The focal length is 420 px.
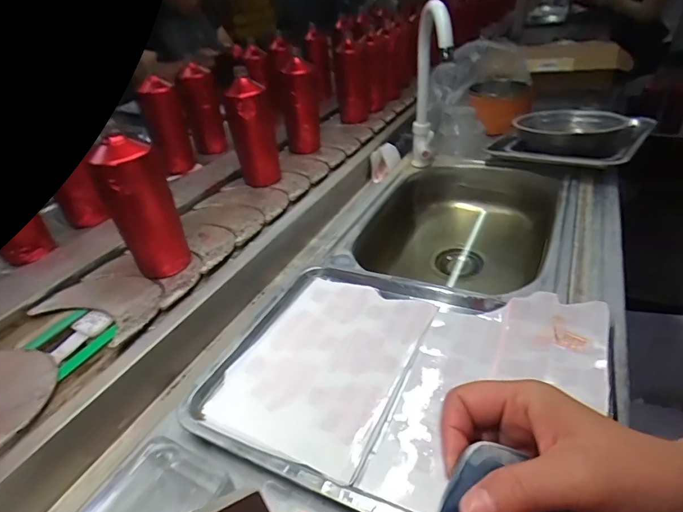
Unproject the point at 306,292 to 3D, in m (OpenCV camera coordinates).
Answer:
(-0.047, 0.050, 0.567)

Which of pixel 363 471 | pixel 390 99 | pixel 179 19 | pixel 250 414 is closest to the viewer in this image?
pixel 363 471

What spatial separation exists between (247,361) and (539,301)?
345 millimetres

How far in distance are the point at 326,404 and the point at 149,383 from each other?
8.38 inches

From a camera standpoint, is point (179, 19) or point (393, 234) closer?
point (393, 234)

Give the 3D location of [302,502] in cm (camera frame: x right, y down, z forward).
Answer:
(-3.3, 20.6, 34.9)

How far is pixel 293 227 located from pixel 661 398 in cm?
107.5

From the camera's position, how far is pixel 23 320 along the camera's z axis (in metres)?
0.567

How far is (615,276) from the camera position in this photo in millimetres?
535

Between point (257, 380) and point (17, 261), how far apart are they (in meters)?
0.496

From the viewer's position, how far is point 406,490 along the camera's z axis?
342 millimetres

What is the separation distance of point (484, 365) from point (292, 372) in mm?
209

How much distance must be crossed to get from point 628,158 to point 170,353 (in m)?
0.809

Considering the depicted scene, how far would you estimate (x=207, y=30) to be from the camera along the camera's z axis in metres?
1.689

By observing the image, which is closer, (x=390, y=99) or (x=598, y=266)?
(x=598, y=266)

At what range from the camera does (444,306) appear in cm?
52.2

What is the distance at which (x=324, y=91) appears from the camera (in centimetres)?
129.9

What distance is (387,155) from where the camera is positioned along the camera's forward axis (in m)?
0.936

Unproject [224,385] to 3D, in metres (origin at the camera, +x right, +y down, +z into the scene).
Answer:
(-0.128, 0.142, 0.459)

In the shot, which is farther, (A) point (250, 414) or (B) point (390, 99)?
(B) point (390, 99)

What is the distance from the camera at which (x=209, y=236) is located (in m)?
0.697

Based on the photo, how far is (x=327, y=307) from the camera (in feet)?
1.787

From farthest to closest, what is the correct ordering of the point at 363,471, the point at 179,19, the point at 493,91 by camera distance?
the point at 179,19 → the point at 493,91 → the point at 363,471
